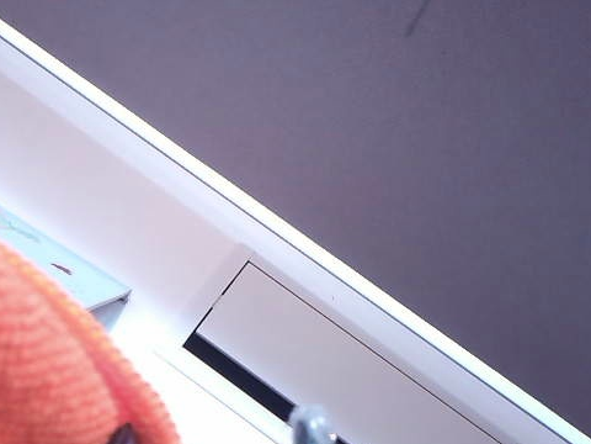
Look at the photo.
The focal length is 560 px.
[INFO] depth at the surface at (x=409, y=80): 32.9 cm
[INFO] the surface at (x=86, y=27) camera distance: 38.6 cm
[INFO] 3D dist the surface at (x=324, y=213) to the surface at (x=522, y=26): 16.9 cm
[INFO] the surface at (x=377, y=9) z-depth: 31.5 cm
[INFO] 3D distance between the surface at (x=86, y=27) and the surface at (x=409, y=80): 22.6 cm
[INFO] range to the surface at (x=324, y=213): 39.6 cm
